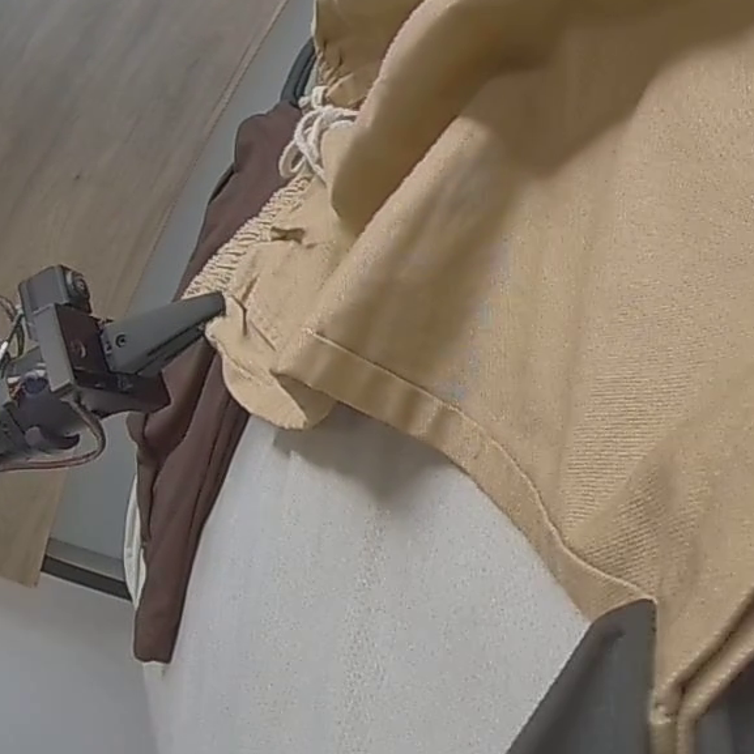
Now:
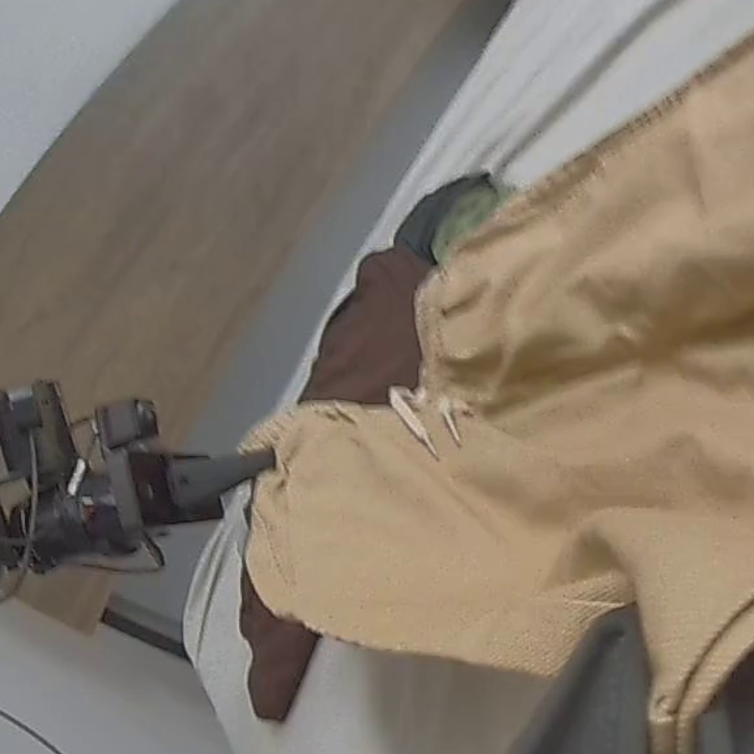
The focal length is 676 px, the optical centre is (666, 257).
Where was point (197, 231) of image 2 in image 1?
[100, 138]
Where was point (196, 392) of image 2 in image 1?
[113, 312]
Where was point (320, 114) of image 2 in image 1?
out of view
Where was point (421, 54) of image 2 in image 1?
out of view
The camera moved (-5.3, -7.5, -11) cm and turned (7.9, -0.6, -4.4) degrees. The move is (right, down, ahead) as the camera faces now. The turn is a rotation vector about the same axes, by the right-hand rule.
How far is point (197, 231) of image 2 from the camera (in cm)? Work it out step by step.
In image 1: (100, 138)
Lens distortion: too large to triangulate
Estimated depth ≈ 87.9 cm
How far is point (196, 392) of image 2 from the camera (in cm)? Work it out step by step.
In image 1: (113, 312)
Lens distortion: too large to triangulate
Estimated depth ≈ 83.4 cm
